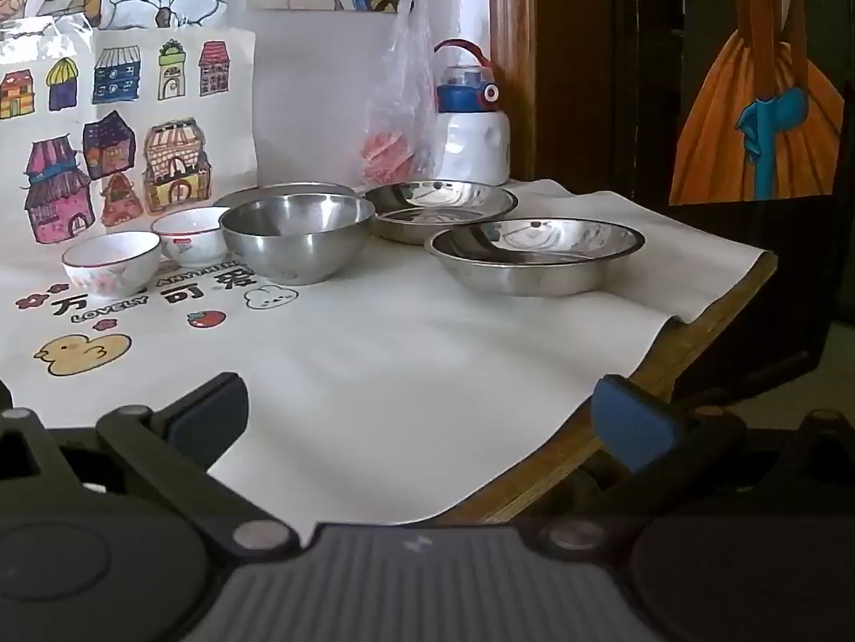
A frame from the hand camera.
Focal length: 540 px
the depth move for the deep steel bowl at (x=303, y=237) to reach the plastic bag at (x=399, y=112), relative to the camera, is farther
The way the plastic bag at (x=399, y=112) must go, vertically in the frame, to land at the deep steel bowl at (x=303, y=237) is down.
